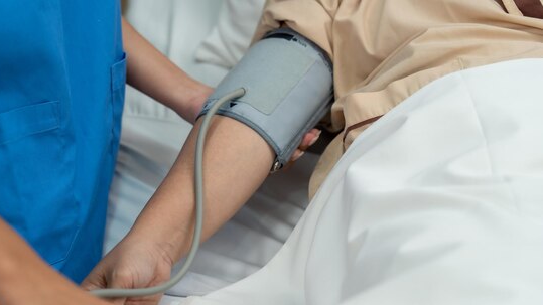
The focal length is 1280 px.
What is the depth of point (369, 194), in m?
1.098
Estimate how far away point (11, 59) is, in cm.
119.6
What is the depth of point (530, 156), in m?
1.079
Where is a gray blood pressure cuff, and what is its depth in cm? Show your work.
Pixel: (279, 91)
Edge pixels: (272, 170), (302, 36)
Span in the image = √((302 − 272)² + (170 − 36)²) = 137 px
Physical span ≈ 15.0 cm
Depth = focal length × physical span ÷ span in the image = 1280 × 15.0 ÷ 137 = 140.1 cm
